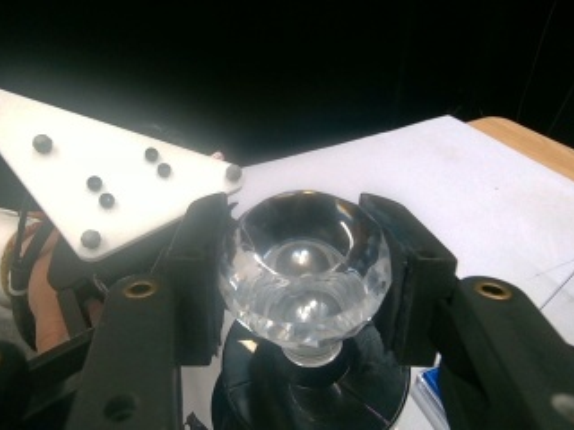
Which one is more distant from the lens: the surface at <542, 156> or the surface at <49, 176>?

The surface at <542, 156> is further.

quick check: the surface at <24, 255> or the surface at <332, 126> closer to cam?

The closer one is the surface at <24, 255>.

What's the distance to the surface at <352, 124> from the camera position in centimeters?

Close to 134.8 cm.

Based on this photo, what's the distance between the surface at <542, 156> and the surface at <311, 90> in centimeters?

approx 74.0 cm

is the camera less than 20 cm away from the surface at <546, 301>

no

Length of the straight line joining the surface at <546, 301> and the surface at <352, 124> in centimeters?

I'd say 109.3 cm.

